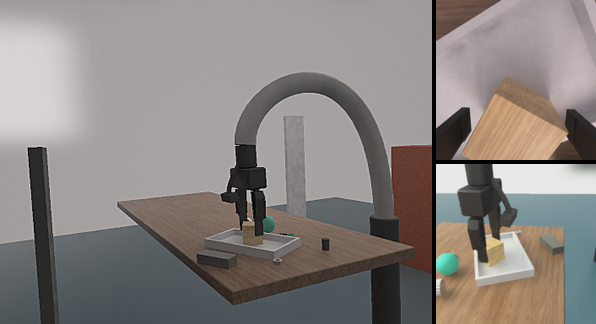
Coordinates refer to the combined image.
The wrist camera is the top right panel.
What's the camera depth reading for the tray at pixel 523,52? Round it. 12 cm or so.
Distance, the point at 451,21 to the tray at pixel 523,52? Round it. I get 8 cm.
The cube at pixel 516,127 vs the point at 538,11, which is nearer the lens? The cube at pixel 516,127, I think.
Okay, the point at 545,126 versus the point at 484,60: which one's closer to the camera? The point at 545,126 is nearer.
